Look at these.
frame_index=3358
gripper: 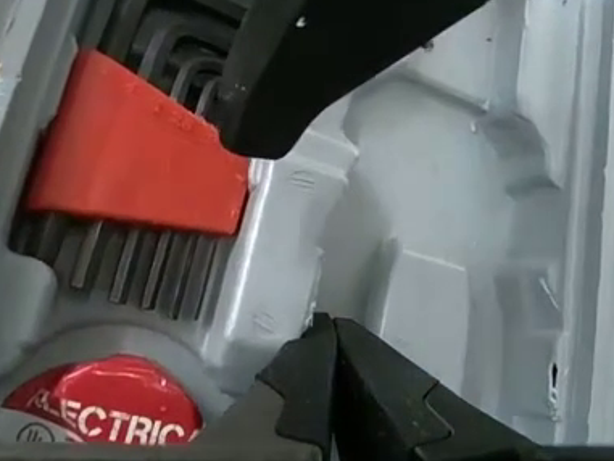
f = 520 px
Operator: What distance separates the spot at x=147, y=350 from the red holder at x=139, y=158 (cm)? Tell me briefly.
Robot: Around 3cm, point to point.
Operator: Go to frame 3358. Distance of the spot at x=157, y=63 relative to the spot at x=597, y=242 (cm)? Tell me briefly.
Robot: Somewhere around 10cm.
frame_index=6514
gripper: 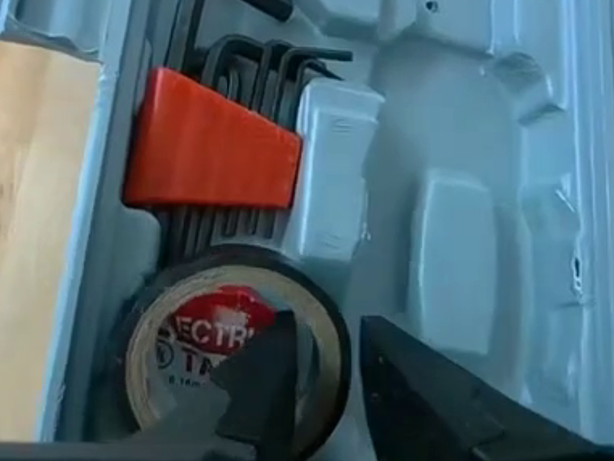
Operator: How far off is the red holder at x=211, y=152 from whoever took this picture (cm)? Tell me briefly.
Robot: Depth: 10cm.
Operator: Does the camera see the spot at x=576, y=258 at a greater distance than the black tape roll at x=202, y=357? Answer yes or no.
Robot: yes
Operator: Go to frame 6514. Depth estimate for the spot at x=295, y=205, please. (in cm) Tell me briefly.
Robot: The depth is 11cm.
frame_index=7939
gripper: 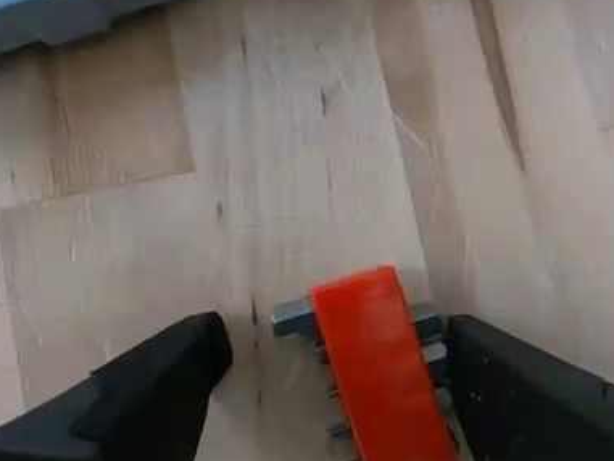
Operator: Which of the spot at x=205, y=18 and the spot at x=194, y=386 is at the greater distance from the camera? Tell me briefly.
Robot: The spot at x=205, y=18 sits farther back.
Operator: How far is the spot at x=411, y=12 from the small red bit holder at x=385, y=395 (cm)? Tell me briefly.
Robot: approx 8cm
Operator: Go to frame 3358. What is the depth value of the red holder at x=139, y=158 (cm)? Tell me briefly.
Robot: Looks like 9cm.
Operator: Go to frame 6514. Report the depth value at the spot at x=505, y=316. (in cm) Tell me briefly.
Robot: Maybe 13cm.
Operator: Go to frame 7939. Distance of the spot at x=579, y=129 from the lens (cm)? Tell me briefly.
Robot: Its depth is about 11cm.
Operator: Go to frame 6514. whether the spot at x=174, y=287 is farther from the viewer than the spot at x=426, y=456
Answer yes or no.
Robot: yes
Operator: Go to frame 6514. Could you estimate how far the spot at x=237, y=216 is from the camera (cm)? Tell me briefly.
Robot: Somewhere near 11cm.
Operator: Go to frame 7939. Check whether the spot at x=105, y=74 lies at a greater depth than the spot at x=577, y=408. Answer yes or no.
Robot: yes
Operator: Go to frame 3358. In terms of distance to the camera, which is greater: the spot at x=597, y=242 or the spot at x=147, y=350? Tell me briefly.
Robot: The spot at x=597, y=242, I'd say.
